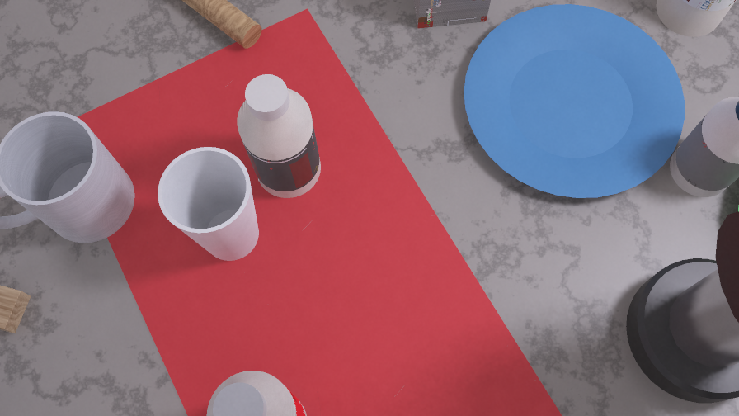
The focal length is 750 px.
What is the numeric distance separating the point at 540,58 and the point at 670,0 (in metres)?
0.125

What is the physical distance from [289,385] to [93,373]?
15.5cm

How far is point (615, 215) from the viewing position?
0.626 meters

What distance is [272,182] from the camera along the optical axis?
0.605 meters

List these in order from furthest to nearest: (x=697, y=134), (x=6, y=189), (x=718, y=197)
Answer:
(x=718, y=197), (x=697, y=134), (x=6, y=189)

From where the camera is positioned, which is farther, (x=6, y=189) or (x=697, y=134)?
(x=697, y=134)

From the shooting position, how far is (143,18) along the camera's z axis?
0.703 meters

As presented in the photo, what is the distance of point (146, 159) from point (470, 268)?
0.294m

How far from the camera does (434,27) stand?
69.4 centimetres

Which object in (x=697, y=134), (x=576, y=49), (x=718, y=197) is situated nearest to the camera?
(x=697, y=134)

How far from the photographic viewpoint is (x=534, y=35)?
0.677 metres

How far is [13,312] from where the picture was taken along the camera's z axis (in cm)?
59.0

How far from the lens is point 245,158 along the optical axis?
0.650 m

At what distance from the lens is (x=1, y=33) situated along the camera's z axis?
0.700m

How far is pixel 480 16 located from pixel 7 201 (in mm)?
447

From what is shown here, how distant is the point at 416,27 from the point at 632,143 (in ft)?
0.722

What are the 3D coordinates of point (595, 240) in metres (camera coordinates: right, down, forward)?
(0.187, 0.027, 0.619)

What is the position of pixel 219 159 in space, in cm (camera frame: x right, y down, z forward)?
(-11.0, -3.6, 55.1)

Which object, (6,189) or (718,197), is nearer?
(6,189)

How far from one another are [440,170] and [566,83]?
140mm

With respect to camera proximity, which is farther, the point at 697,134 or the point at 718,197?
the point at 718,197

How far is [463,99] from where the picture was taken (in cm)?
66.7

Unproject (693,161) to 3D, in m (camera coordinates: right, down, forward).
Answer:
(0.259, -0.037, 0.597)
